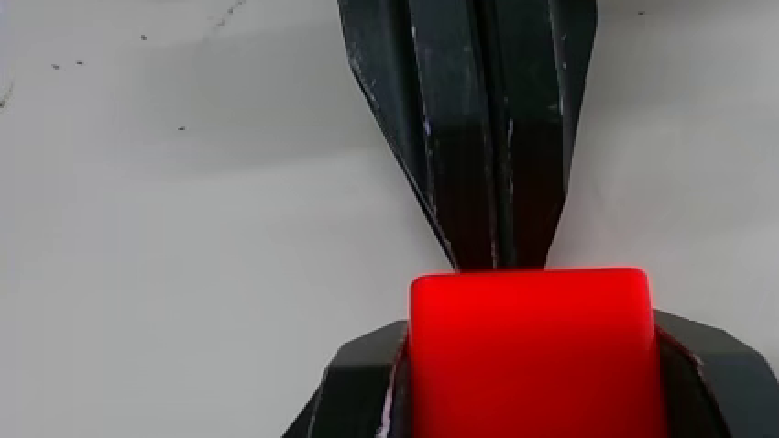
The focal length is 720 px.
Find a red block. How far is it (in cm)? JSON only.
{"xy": [536, 394], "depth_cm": 8.0}
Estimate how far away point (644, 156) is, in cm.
11.0
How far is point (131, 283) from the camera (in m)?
0.108
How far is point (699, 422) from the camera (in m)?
0.071
